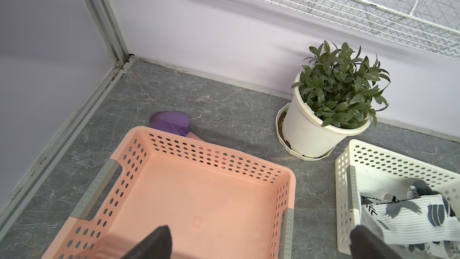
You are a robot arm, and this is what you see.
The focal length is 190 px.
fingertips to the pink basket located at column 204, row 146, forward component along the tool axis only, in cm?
22.5cm
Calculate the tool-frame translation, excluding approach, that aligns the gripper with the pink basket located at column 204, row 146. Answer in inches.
left by 3.7in, down by 3.3in
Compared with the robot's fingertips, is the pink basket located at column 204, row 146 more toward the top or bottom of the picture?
top
